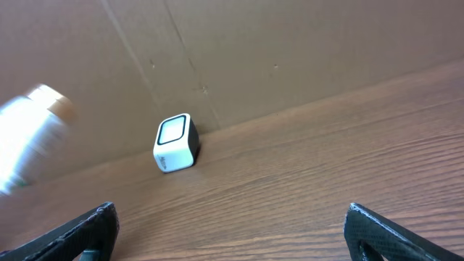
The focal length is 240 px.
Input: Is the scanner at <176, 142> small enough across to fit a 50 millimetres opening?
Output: No
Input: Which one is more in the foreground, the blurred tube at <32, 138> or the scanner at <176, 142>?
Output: The blurred tube
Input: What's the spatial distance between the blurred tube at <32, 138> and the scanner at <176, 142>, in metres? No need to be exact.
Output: 0.28 metres
